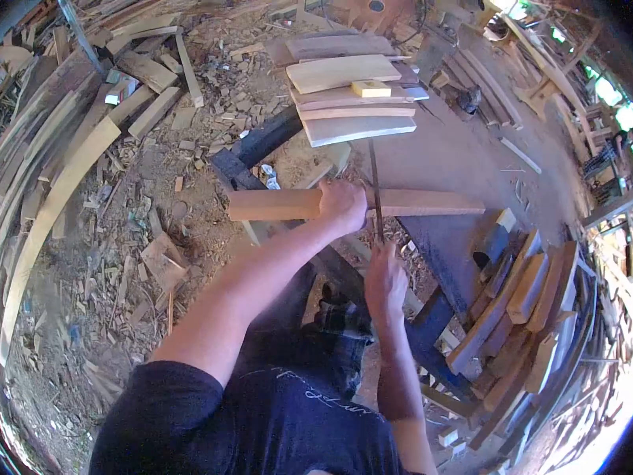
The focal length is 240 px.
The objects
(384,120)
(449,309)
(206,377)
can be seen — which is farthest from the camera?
(384,120)

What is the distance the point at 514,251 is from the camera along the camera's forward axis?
1.445 ft

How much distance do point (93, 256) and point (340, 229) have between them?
4.699 feet

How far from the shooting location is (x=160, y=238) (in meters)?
1.058

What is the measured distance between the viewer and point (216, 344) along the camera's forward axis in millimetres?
209

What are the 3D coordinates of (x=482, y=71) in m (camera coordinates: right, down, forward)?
(1.657, -1.609, 1.546)

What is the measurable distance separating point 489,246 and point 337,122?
43.1cm

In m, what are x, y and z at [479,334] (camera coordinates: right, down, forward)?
(0.341, 0.197, 0.392)

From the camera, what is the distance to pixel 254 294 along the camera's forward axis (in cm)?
28.2

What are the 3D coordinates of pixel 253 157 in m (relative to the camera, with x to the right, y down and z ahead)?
(-0.135, -0.173, 0.493)

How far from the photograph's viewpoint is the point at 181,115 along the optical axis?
49.78 inches

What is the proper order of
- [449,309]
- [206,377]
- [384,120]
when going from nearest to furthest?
[206,377] → [449,309] → [384,120]

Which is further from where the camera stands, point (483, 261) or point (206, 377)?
point (483, 261)

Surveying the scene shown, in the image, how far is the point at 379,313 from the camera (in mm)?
359

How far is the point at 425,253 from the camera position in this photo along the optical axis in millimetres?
452

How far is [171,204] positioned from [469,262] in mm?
1299

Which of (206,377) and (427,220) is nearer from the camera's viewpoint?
(206,377)

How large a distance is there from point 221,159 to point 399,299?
441 mm

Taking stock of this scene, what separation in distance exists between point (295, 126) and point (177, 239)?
875 mm

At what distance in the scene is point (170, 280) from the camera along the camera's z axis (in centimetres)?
97.4

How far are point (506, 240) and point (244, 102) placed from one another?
1.558 m

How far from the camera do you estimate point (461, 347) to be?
0.381 m

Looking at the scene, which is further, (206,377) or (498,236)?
(498,236)
